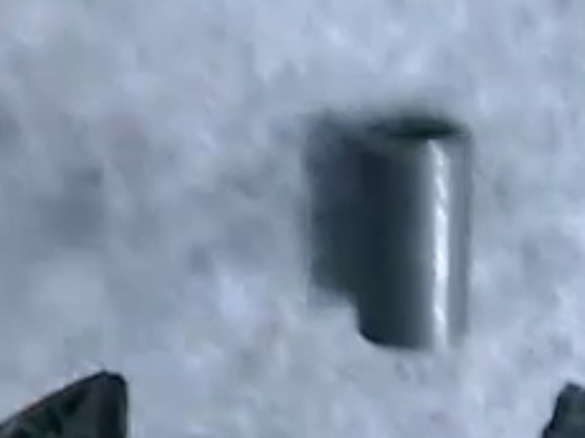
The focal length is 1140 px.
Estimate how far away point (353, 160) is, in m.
0.180
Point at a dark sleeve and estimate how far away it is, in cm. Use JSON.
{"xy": [403, 226], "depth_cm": 17.3}
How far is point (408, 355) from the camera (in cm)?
19.4
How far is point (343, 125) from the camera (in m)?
0.181
